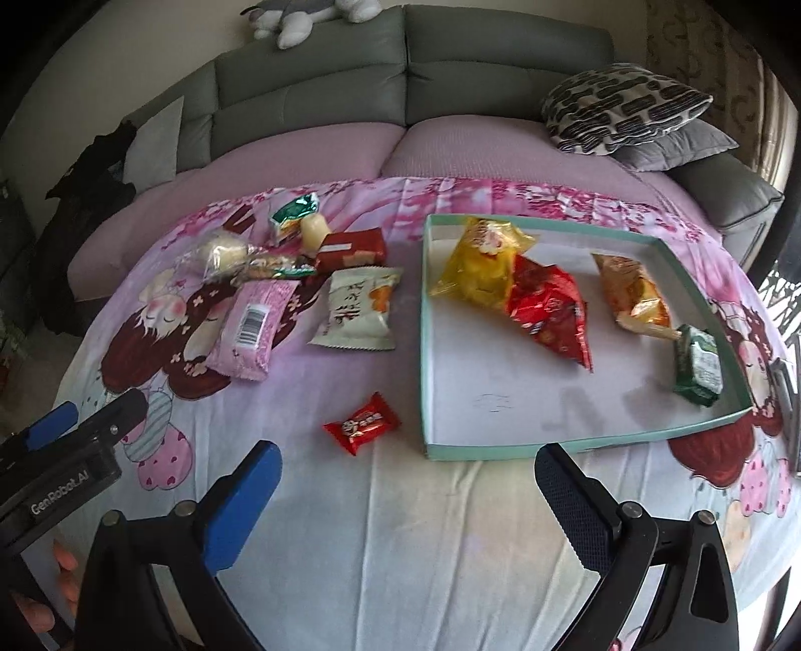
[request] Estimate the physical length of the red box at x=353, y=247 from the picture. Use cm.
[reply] It measures roughly 7 cm.
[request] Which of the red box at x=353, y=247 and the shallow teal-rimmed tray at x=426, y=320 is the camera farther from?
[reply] The red box is more distant.
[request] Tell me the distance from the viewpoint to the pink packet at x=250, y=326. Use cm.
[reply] Roughly 22 cm.
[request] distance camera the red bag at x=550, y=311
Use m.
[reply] It's about 0.20 m away.
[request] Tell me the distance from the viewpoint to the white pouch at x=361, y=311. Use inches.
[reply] It's about 9 in away.
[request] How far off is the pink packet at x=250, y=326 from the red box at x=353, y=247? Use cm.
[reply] Close to 12 cm.
